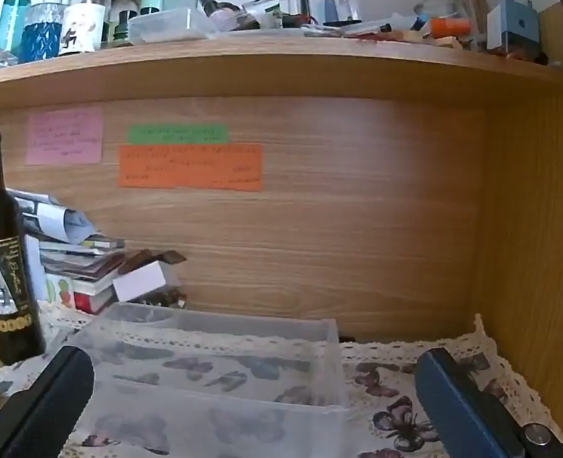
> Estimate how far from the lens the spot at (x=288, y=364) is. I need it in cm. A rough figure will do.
44 cm.
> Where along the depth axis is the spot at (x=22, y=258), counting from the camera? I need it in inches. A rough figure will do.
15 in.
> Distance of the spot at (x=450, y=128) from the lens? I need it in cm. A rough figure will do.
48 cm.
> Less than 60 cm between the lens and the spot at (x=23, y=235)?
Yes.
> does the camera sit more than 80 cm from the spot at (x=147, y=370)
No.
